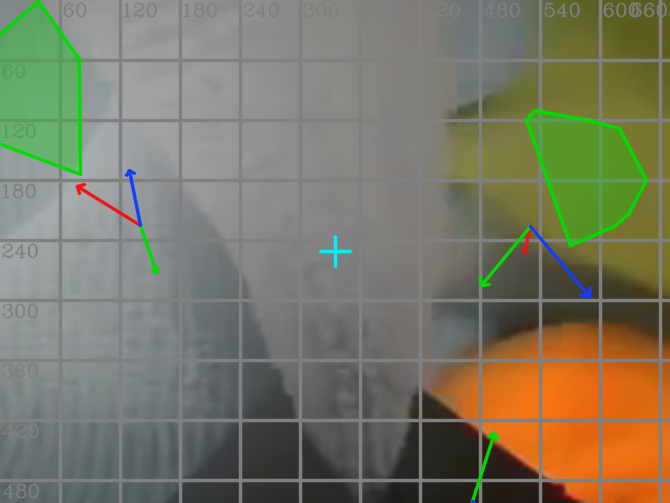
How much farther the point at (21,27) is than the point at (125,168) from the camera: 3 cm.
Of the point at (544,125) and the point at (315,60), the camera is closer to the point at (315,60).
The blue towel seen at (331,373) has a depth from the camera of 9 cm.
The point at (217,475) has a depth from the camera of 8 cm.
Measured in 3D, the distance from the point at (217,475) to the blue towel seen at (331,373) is 2 cm.
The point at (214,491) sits 7 cm from the camera.
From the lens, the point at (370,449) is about 9 cm away.
